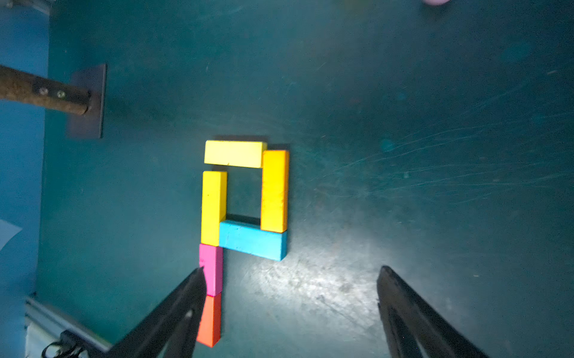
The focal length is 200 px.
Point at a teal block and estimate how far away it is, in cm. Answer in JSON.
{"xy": [242, 236], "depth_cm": 25.1}
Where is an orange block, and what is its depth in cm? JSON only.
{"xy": [210, 326], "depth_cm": 26.6}
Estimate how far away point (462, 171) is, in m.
0.178
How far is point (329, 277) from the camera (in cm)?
22.0
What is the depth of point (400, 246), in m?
0.195
